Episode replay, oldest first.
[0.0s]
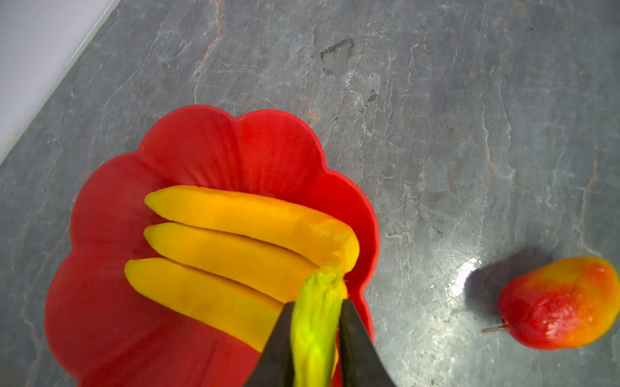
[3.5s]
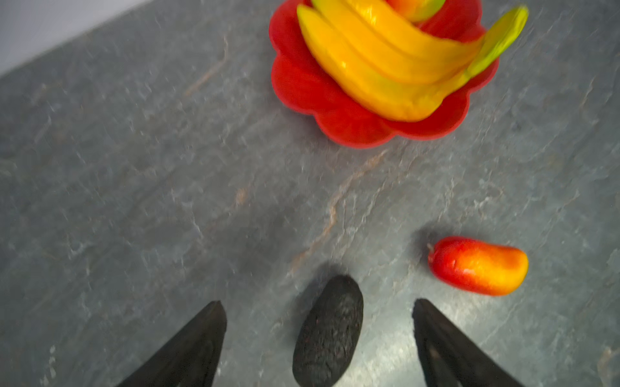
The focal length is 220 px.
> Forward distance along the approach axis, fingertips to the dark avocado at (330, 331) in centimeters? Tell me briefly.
5.5 centimeters.
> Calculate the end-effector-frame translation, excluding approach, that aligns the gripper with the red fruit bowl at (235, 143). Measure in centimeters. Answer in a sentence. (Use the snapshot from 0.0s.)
Shift 6.6 centimeters to the left and 3.5 centimeters up.
